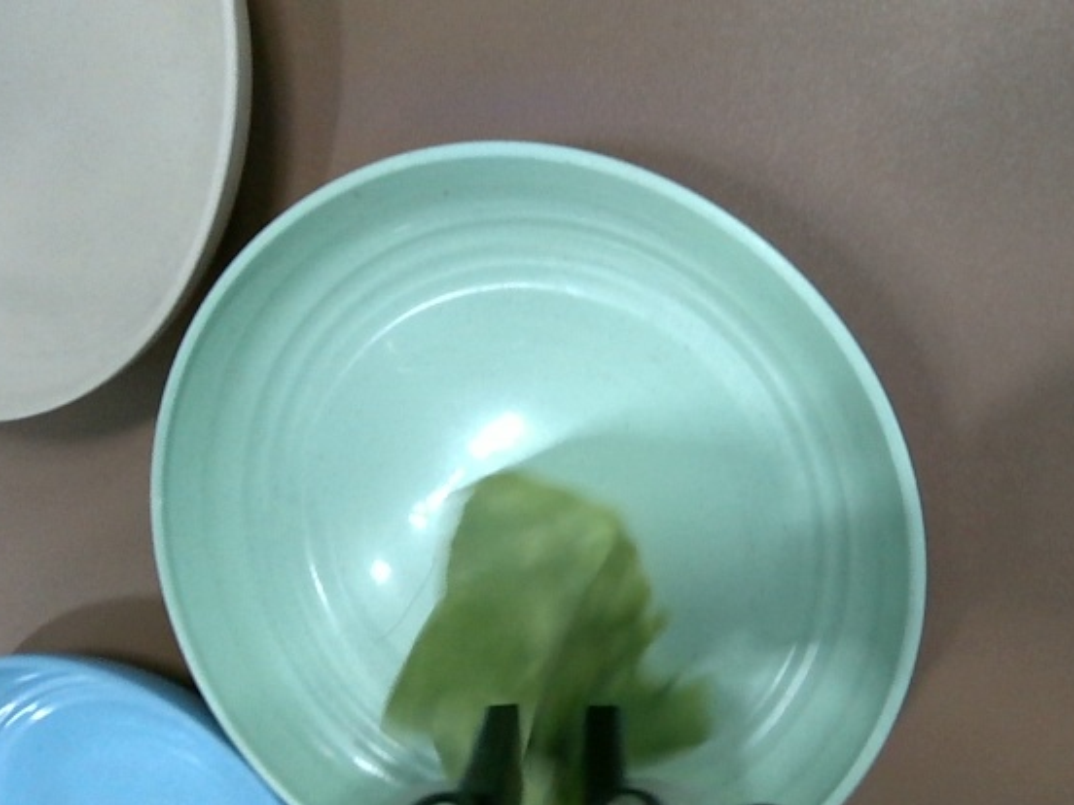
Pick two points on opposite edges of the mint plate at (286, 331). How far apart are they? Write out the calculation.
True size ~ 18.4 cm
Edges: (152, 491), (912, 478)
Apparent size = sqrt((912 - 152)**2 + (491 - 478)**2) = 760 px
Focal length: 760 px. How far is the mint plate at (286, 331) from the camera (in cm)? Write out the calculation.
Depth = focal length * true size / apparent size = 760 * 18.4 / 760 = 18.4 cm
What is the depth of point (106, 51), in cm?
19.4
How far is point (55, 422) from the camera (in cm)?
23.6
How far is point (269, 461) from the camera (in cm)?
20.0
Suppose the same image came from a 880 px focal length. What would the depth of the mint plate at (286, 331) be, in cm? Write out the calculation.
Depth = focal length * true size / apparent size = 880 * 18.4 / 760 = 21.3 cm
